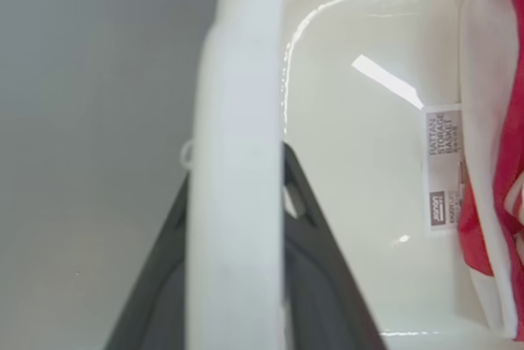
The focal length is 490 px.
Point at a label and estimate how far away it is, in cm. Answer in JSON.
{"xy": [444, 149], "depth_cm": 18.8}
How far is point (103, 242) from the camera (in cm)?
21.2
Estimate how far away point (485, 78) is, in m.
0.170
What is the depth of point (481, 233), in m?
0.179
